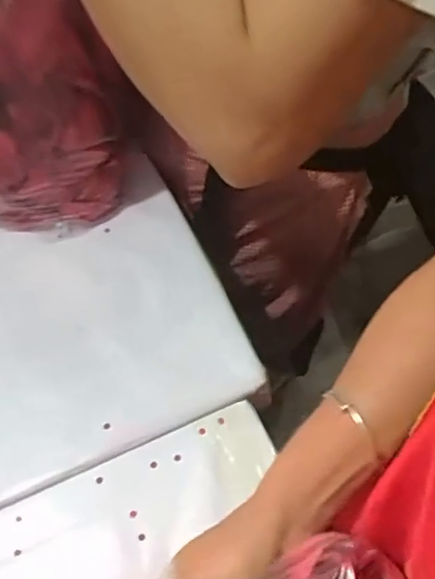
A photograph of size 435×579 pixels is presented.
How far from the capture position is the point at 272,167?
1.107 feet

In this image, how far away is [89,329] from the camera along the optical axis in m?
0.506

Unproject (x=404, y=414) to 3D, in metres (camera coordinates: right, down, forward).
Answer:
(0.108, 0.073, 0.329)

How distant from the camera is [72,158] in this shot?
1.643 ft

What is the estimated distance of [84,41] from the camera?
0.438m

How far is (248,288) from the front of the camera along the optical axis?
0.676m

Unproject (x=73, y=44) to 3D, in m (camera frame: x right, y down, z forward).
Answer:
(-0.106, -0.179, 0.436)

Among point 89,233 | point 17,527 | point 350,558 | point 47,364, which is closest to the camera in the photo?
point 350,558

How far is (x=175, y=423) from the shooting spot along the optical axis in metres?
0.455

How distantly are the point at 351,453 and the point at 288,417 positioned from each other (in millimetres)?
1029

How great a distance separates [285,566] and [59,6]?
38.6 centimetres

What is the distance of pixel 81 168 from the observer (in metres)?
0.510

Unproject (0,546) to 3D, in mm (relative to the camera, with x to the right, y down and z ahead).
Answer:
(-159, 189, 417)

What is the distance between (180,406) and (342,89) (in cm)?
26.7

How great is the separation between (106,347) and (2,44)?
0.243 meters

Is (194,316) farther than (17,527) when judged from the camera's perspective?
Yes

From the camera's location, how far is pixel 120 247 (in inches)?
21.15

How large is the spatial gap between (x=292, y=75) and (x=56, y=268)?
0.314 metres

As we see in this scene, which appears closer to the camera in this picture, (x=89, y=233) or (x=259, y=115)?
(x=259, y=115)

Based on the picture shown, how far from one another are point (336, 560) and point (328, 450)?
7.2 cm

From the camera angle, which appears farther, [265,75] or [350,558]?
[265,75]

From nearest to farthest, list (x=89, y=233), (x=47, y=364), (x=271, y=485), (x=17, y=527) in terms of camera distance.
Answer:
(x=271, y=485)
(x=17, y=527)
(x=47, y=364)
(x=89, y=233)

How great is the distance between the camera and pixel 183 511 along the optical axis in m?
0.424
